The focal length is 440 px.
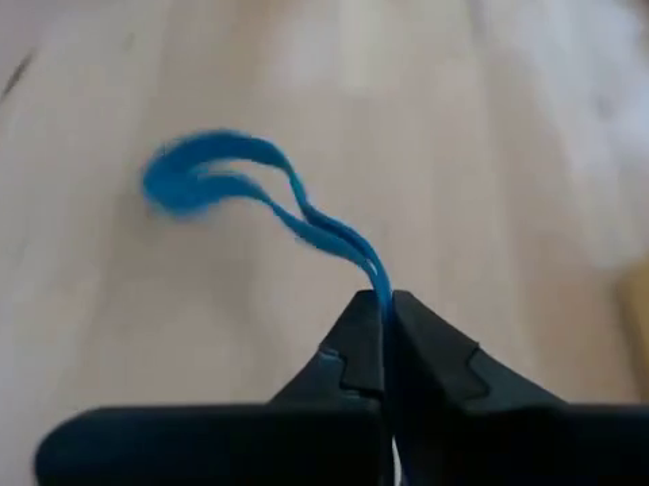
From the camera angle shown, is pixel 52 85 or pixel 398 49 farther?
pixel 398 49

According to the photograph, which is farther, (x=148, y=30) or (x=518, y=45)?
(x=518, y=45)

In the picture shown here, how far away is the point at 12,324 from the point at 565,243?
0.827ft

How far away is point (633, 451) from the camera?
0.034 metres

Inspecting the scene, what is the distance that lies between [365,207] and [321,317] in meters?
0.059

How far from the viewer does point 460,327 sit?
0.635 ft

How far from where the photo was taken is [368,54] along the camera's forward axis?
25.4 centimetres

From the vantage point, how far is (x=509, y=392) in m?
0.059

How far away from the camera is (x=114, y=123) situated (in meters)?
0.186

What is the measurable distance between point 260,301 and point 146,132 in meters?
0.088

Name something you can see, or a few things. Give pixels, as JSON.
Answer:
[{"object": "blue rubber band", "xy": [260, 189]}]

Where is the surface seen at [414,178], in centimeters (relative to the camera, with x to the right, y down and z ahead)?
(4.6, -3.3, 22.3)

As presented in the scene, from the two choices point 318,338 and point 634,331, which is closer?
point 318,338

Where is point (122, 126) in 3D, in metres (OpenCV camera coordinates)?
(-0.085, -0.049, 0.187)

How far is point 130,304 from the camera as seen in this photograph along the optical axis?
0.157 metres

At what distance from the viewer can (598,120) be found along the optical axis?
29.7cm

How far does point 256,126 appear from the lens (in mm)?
208

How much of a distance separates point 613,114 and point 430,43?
147mm
